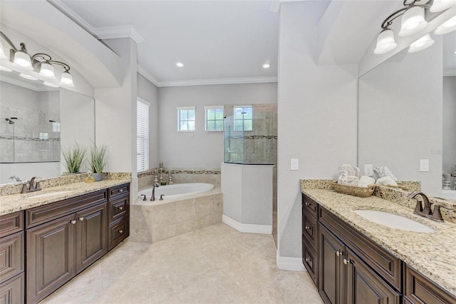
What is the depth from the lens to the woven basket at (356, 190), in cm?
167.9
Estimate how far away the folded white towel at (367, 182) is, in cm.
172.2
